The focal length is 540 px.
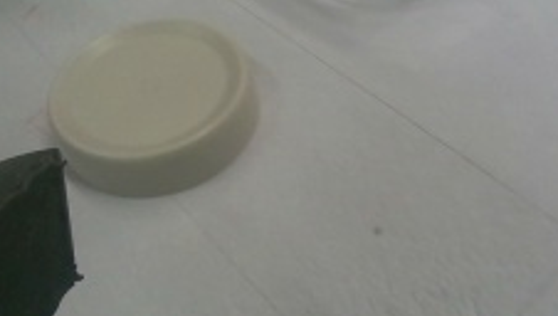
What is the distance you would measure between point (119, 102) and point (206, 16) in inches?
3.29

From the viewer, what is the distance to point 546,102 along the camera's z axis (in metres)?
0.22

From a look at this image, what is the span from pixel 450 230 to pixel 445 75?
0.08 meters

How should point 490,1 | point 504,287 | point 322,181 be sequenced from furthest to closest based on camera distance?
point 490,1
point 322,181
point 504,287

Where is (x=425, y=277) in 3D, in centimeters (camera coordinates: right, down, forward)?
(4.8, 3.9, 17.7)

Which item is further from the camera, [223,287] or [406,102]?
[406,102]

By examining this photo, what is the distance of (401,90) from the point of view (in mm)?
229

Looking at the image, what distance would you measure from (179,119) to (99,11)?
0.12 metres

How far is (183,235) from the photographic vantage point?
194 mm

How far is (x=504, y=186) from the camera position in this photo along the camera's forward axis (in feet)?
0.64

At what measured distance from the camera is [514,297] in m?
0.17

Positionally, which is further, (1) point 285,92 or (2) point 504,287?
(1) point 285,92

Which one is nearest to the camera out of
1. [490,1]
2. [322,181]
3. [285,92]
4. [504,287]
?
[504,287]

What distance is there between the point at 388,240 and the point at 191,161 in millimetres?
76

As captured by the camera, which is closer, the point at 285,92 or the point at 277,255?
the point at 277,255

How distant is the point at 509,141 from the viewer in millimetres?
209

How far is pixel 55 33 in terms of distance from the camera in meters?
0.27

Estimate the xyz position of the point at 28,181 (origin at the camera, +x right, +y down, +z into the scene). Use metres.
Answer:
(-0.035, 0.003, 0.075)

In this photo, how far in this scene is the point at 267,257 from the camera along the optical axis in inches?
7.32

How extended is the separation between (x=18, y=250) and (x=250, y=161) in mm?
142

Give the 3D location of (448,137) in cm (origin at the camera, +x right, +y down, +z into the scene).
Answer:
(6.7, -0.8, 21.2)

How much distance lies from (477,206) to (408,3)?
0.394 feet

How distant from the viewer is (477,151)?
207mm
